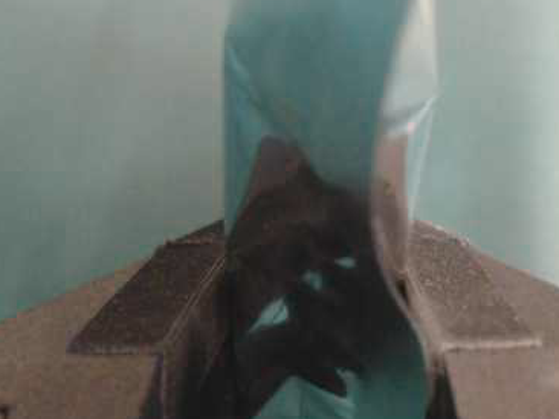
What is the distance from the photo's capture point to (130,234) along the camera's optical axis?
182 mm

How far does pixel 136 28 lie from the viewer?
19.5 centimetres

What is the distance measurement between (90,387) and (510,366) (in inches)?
1.59

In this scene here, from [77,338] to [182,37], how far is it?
4.07 inches

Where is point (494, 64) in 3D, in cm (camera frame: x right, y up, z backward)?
(4.5, 3.1, -20.3)

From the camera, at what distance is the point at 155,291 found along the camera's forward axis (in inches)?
4.62

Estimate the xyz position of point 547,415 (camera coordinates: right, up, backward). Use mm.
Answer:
(24, -19, -87)

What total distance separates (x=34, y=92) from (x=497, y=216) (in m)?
0.09

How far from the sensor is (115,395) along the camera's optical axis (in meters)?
0.09

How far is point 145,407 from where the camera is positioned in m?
0.09

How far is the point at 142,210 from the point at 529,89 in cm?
8.4

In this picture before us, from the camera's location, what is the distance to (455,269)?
0.390 ft

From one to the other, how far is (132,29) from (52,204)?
3.9 cm

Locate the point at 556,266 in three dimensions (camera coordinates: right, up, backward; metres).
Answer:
(0.055, -0.011, -0.190)

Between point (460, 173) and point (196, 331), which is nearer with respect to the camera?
point (196, 331)

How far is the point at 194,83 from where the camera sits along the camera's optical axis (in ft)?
0.63

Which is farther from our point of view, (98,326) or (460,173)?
(460,173)

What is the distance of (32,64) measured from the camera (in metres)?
0.19

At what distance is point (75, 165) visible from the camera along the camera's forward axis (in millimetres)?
186

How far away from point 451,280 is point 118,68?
0.10 metres

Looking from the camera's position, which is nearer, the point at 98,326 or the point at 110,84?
the point at 98,326
